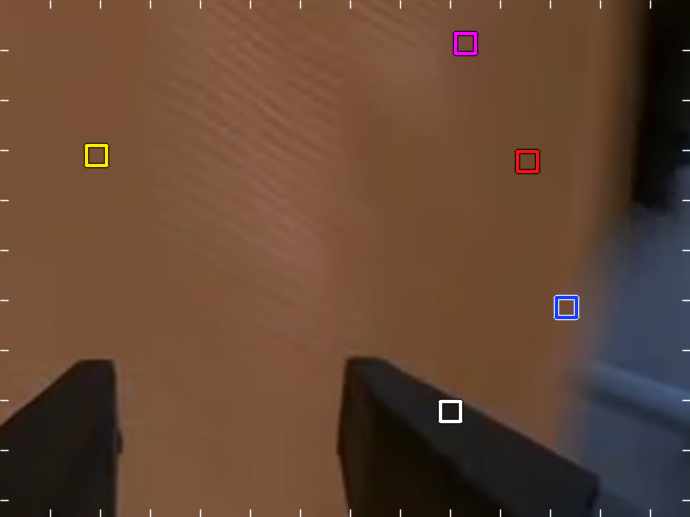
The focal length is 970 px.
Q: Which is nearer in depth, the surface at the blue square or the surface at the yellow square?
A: the surface at the yellow square
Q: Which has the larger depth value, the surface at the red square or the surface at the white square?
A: the surface at the red square
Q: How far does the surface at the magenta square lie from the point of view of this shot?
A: 22.6 cm
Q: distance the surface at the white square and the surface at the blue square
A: 14.0 cm
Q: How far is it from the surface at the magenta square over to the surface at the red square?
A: 3.0 cm
